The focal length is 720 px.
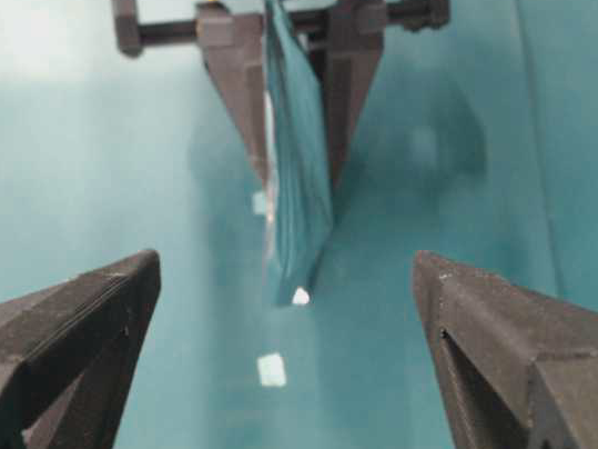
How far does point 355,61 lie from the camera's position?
1.087 feet

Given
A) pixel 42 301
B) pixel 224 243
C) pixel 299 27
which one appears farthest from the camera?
pixel 224 243

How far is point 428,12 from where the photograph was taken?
0.346 meters

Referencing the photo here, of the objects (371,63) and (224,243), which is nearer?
(371,63)

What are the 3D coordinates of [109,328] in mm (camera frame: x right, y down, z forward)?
(-34, 19, 130)

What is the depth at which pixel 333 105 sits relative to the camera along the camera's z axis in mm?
338

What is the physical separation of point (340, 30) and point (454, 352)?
0.222 metres

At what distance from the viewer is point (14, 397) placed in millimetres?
93

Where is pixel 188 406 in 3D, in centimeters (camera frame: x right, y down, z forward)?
(-5.7, 9.4, 37.0)

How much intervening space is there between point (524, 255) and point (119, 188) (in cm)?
22.6

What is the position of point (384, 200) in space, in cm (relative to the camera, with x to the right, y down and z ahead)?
(4.8, -1.3, 40.3)

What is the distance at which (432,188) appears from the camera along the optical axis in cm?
40.6

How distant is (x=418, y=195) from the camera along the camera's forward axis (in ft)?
1.328

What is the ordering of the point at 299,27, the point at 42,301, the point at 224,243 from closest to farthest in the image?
the point at 42,301 → the point at 299,27 → the point at 224,243

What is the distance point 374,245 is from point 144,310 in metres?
0.253

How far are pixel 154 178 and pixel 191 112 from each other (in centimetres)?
4.4

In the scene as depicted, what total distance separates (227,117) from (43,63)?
110 millimetres

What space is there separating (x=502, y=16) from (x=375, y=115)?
3.97 inches

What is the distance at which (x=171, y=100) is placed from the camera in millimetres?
412

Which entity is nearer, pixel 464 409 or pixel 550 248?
pixel 464 409

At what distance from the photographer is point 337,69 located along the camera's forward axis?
331 millimetres

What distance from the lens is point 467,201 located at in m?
0.405

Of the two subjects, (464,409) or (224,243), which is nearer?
(464,409)
